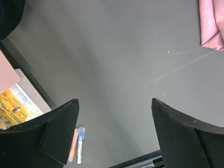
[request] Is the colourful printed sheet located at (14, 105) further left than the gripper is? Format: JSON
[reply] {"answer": true}
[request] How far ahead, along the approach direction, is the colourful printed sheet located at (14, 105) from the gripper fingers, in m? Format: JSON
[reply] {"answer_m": 0.074}
